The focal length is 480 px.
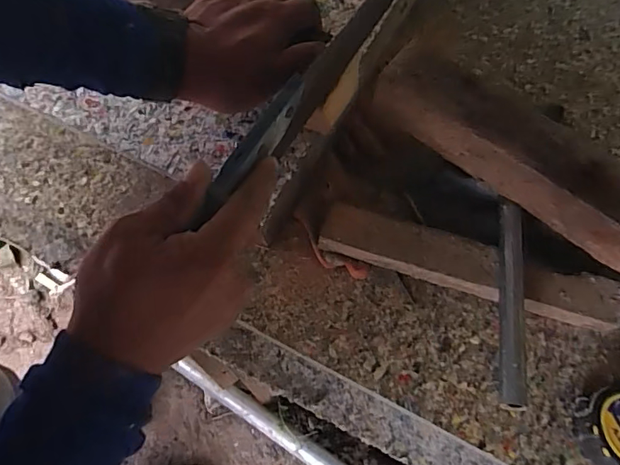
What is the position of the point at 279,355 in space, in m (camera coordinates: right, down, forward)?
(-0.028, 0.116, 0.452)

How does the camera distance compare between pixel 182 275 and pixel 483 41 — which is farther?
pixel 483 41

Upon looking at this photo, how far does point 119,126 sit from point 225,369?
59.0 centimetres

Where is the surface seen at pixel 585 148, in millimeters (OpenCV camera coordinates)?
(246, -75, 426)

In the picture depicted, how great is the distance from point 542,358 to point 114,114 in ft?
1.504

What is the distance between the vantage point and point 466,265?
17.40 inches

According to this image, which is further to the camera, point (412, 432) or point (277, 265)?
point (277, 265)

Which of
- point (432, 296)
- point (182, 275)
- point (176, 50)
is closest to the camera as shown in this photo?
point (182, 275)

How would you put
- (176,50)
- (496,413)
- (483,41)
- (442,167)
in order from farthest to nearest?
(483,41) → (442,167) → (496,413) → (176,50)

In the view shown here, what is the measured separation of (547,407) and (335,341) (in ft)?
0.631

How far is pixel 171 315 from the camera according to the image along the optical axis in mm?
266

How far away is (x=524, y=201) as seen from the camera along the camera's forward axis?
445mm

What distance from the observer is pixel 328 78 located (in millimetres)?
376

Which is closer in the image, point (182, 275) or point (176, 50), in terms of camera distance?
point (182, 275)

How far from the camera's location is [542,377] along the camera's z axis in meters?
0.430

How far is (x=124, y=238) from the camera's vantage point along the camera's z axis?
26.9 cm

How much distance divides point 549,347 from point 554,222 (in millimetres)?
116

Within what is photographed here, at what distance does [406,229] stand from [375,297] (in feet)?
0.237

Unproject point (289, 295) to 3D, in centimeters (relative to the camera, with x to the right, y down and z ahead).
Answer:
(-2.0, 6.0, 46.3)

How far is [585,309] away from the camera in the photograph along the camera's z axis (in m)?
0.429

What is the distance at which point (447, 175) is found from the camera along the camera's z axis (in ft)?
1.696

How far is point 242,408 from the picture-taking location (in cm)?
109.8

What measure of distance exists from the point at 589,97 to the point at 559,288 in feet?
0.864
